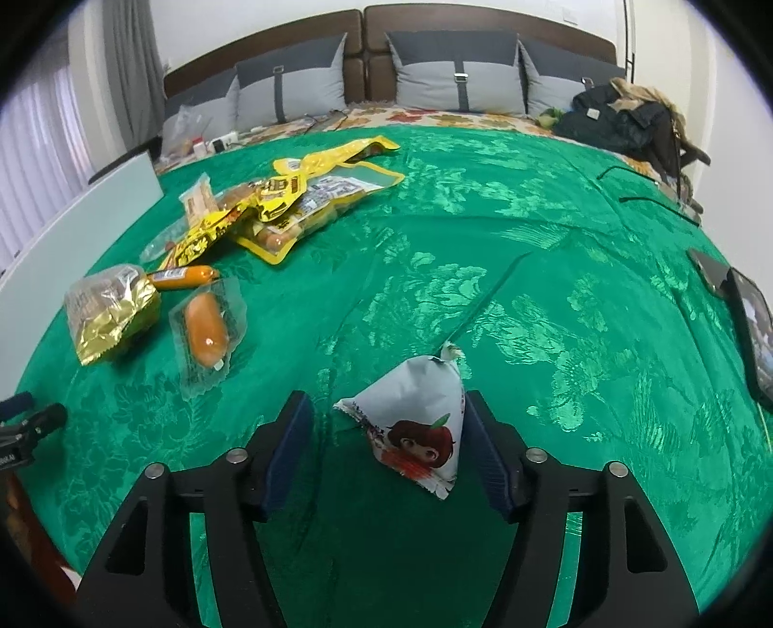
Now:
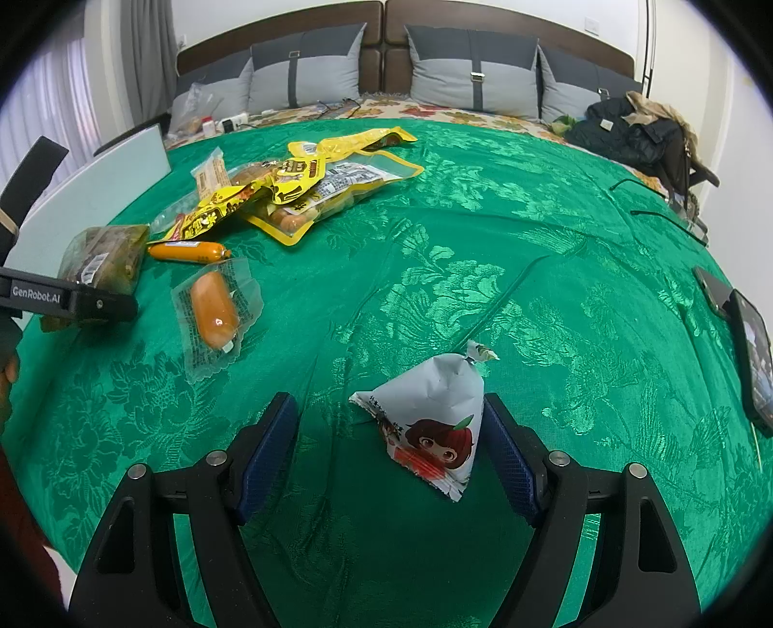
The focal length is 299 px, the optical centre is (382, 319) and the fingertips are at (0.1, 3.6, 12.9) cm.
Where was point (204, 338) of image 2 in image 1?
[197, 358]
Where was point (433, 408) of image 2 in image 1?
[408, 408]
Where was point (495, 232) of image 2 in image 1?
[478, 233]
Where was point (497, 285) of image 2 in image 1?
[479, 286]
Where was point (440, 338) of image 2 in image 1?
[421, 344]
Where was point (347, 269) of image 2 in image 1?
[330, 282]
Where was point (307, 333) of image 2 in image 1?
[294, 347]
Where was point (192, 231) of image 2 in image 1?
[184, 258]
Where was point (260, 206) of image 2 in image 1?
[247, 227]
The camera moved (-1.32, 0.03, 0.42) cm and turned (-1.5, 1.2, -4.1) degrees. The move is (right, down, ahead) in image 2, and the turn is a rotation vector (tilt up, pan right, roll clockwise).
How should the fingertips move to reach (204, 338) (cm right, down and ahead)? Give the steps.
In image 1: (197, 358)
Lens distortion: too large to triangulate
Depth ≈ 14.0 cm
Right of the camera ≈ -9.6 cm
Down from the camera ≈ 1.0 cm
From the fingertips = (right, down, depth) - fingertips = (-9.6, 1.0, 14.0) - (0.1, 3.6, 12.9) = (-9.7, -2.6, 1.1) cm
Is that point where the fingertips would close? no
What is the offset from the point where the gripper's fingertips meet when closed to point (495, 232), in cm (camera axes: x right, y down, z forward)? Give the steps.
In image 1: (478, 233)
Lens distortion: too large to triangulate
Depth ≈ 21.1 cm
Right of the camera ≈ 8.7 cm
Down from the camera ≈ -6.7 cm
From the fingertips = (right, down, depth) - fingertips = (8.7, -6.7, 21.1) - (0.1, 3.6, 12.9) = (8.6, -10.3, 8.2) cm
Is that point where the fingertips would close? no
